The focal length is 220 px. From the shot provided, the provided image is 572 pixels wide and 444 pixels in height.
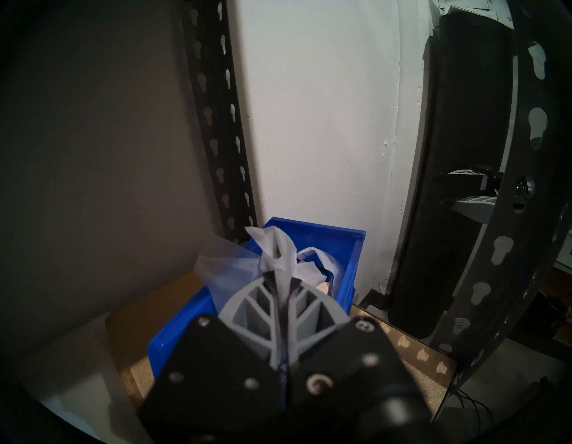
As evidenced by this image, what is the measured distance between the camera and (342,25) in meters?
0.382

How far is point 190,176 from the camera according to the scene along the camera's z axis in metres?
0.274

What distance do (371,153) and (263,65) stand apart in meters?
0.438

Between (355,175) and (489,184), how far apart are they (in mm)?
346

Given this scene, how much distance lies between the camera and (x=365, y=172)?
2.088 ft

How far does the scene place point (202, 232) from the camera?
0.311 m

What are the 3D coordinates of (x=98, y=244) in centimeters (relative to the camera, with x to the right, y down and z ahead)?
(-20.9, 2.6, 21.7)

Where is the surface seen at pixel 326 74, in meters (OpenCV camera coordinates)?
(0.082, -0.284, 0.397)

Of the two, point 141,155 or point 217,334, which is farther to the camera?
point 141,155

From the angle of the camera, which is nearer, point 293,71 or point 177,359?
point 177,359

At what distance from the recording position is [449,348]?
0.538 feet

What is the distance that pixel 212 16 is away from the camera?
198 mm

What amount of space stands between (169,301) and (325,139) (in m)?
0.411

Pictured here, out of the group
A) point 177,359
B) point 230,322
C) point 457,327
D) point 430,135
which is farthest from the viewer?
point 430,135

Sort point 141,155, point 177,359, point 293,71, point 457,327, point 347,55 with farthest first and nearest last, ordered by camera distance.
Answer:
1. point 347,55
2. point 293,71
3. point 141,155
4. point 457,327
5. point 177,359

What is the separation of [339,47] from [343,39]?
25mm

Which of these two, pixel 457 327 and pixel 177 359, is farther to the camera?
pixel 457 327

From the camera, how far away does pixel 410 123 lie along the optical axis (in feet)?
2.211

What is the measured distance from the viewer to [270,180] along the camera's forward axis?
1.252 ft

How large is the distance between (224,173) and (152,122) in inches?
4.13

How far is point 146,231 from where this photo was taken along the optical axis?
254mm

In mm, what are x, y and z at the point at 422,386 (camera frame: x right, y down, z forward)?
(111, 133, 146)

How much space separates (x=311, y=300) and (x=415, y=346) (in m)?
0.151
